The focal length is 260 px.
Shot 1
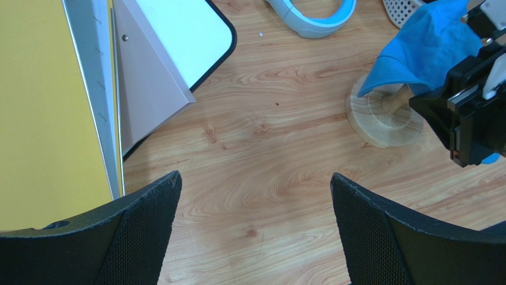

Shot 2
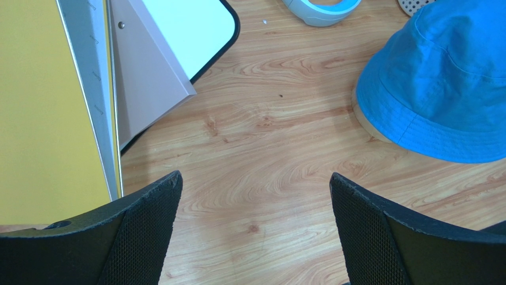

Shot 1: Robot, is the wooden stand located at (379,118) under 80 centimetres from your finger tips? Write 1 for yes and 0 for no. 1
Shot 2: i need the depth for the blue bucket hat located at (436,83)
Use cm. 30.4 centimetres
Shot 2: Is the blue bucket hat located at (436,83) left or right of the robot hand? right
